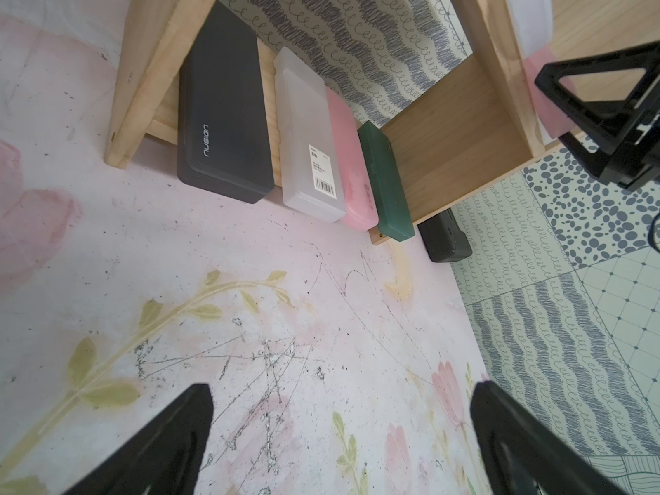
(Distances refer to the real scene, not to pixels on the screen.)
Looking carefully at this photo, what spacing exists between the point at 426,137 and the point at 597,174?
259 mm

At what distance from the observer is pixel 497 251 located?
79.5 cm

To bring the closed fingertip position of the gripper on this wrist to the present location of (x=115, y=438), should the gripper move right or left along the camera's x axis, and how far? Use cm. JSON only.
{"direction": "left", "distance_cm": 13.6}

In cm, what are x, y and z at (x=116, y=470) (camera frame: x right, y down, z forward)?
(-4.6, 4.5, 6.3)

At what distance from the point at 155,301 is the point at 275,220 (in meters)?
0.163

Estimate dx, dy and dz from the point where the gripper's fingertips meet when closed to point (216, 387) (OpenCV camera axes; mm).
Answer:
(-96, 58, 136)

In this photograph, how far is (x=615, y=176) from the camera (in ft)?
0.712

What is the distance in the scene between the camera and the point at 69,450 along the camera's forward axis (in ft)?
0.544

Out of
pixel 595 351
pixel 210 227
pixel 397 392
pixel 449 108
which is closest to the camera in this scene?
pixel 210 227

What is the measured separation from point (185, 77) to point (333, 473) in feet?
1.175

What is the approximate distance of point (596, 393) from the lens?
1.956 ft

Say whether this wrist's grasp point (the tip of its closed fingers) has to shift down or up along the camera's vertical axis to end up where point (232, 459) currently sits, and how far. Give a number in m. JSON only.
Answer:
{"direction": "down", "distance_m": 0.105}

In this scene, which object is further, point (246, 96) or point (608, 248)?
point (608, 248)

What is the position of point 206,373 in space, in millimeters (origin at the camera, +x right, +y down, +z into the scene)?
(-98, 95, 231)

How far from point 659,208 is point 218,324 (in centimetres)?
90.1

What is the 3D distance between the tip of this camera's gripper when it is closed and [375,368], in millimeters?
313

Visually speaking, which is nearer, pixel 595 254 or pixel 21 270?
pixel 21 270

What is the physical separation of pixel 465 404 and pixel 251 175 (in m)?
0.568

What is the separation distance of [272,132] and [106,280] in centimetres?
19.7

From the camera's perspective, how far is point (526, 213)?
2.501 ft

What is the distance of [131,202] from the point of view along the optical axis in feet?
0.785

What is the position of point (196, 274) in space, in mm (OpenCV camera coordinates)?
(-119, 22, 255)

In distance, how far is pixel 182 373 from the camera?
0.218 meters

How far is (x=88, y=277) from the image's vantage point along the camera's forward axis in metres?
0.200

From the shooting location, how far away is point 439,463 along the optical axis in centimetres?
40.8

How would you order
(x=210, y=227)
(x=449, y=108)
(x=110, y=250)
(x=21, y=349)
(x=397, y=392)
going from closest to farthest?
(x=21, y=349) → (x=110, y=250) → (x=210, y=227) → (x=397, y=392) → (x=449, y=108)
